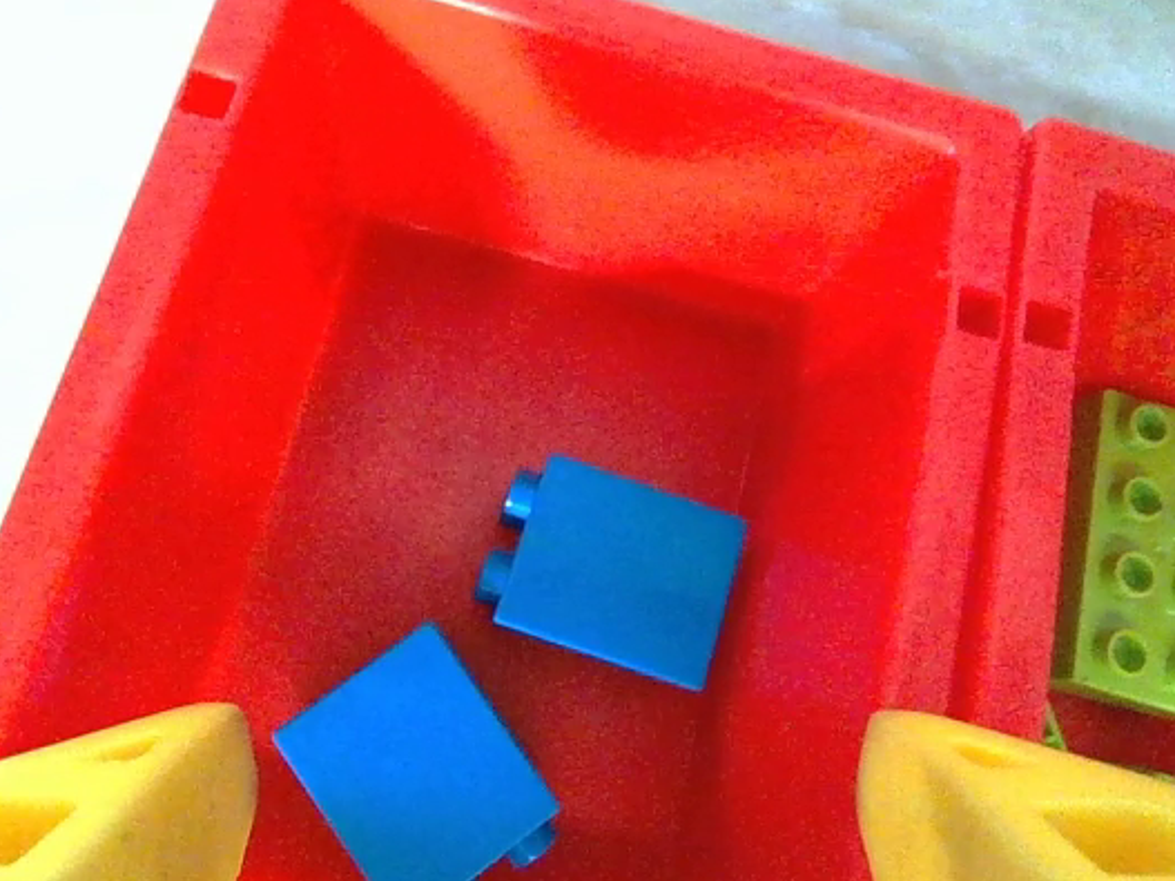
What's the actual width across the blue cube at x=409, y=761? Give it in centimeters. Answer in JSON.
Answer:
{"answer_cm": 3.2}
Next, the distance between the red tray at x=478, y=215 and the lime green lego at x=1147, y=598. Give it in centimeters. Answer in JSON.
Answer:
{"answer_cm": 15.8}
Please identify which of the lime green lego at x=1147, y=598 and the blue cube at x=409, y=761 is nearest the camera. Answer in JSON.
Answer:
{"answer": "blue cube"}
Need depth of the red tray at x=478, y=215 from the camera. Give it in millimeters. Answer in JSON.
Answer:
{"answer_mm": 185}
